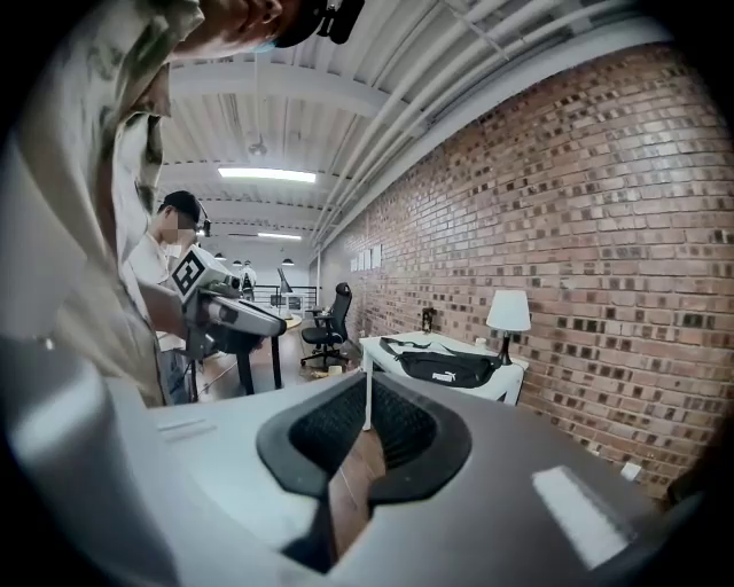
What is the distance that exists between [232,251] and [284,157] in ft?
10.822

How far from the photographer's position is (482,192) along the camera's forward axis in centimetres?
90.7

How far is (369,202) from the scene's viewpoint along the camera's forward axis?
245.9cm

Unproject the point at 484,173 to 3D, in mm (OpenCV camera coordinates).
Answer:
(736, -744, 872)

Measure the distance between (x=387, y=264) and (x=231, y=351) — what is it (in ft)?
6.087

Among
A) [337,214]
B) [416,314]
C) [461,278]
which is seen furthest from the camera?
[337,214]

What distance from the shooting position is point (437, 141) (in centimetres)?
120.4

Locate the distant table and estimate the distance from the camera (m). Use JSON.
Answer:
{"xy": [382, 362], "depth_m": 0.831}

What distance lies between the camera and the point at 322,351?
2.415m

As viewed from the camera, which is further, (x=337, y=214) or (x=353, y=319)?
(x=337, y=214)

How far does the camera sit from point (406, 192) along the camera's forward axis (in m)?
1.644

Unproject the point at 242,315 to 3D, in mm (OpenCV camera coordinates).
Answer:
(-168, 35, 196)

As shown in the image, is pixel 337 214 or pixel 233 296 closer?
pixel 233 296

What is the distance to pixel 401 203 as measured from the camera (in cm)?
172.3

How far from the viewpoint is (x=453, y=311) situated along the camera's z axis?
114.2 centimetres

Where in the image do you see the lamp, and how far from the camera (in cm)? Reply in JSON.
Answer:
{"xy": [508, 308], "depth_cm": 65.1}

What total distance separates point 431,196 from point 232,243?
506.3 cm

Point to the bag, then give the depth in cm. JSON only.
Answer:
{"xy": [442, 366], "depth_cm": 64.2}

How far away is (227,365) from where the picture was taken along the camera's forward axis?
1776 mm

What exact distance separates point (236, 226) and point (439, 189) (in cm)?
490.5
